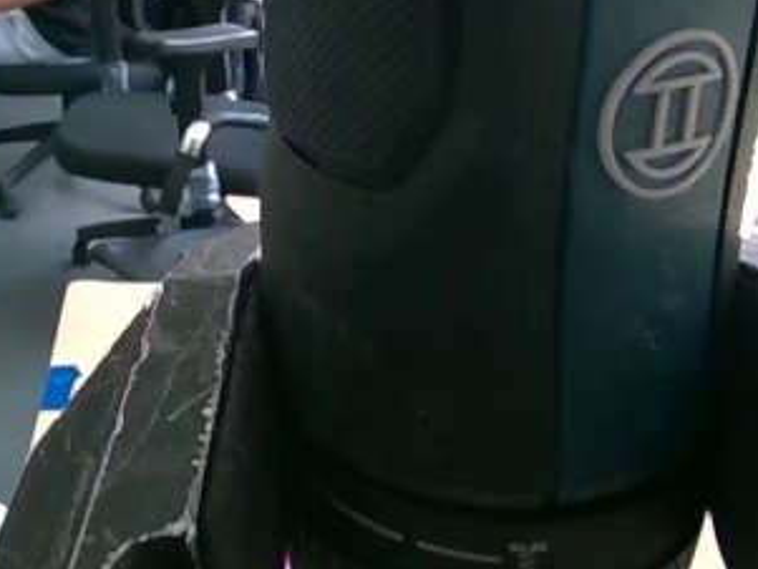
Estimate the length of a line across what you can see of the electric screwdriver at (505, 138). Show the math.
Physical size ≈ 3.3 cm
Edge pixels: (270, 138), (751, 138)
Size in pixels = 751 - 270 = 481 px
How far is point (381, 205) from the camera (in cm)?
6.5
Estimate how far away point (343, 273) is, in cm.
6.8
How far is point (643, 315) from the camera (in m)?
0.068
